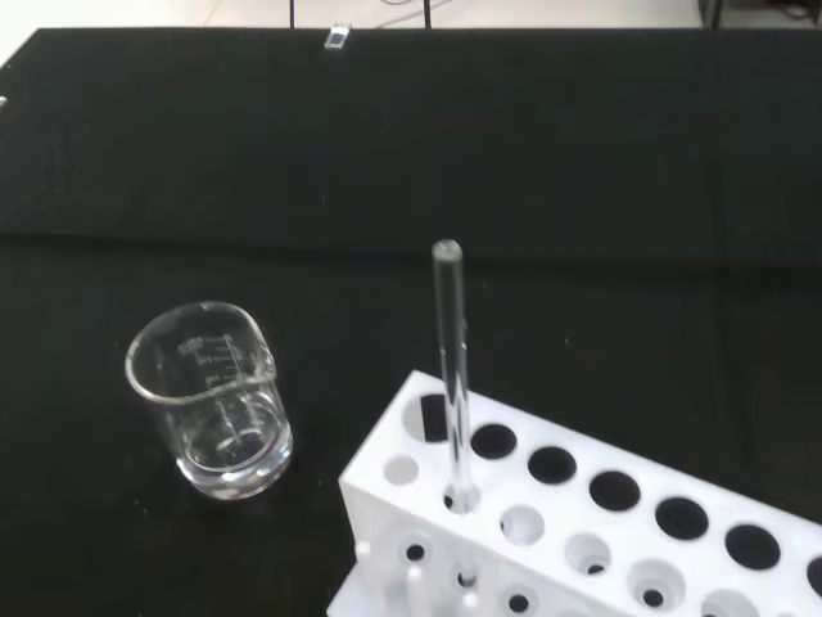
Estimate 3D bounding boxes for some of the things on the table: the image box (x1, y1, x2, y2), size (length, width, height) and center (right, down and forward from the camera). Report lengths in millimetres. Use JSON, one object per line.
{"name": "clear glass beaker", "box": [126, 302, 293, 500], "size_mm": [67, 67, 98], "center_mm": [-106, 54, 434]}

